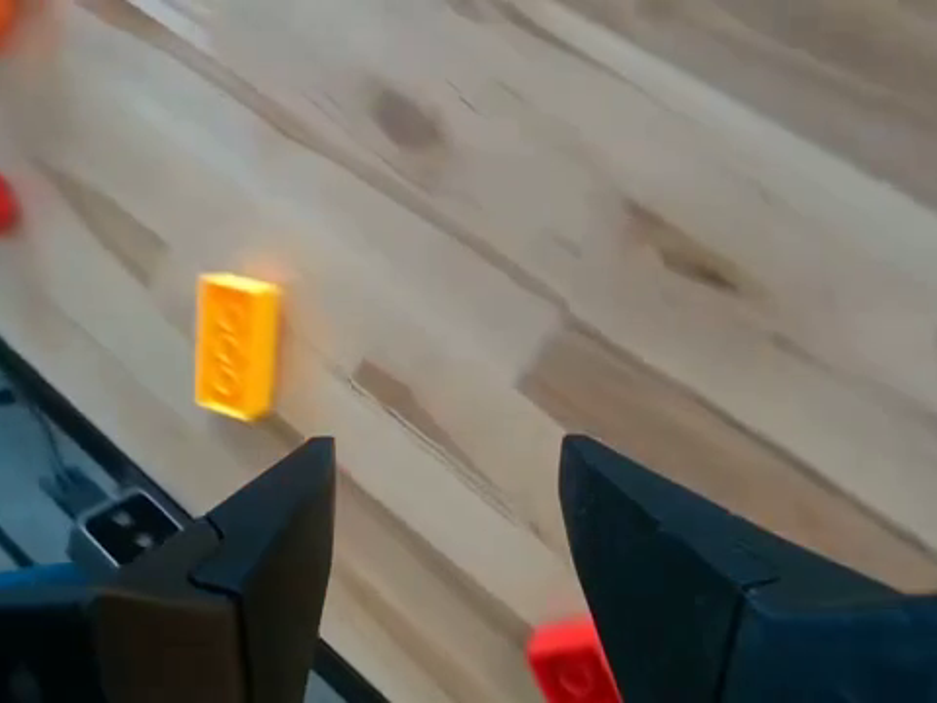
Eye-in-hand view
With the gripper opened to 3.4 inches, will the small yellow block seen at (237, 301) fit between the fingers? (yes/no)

yes

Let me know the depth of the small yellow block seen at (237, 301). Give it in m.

Approximately 0.295 metres.

